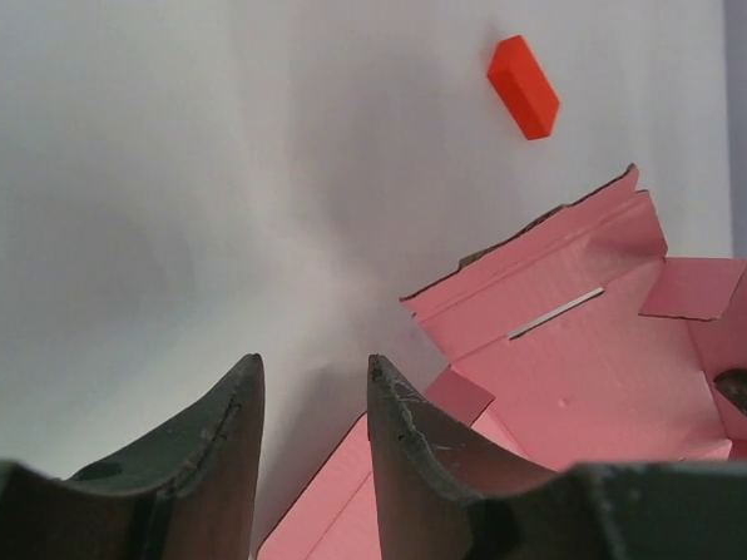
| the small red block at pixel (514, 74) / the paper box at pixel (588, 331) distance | 15 cm. |
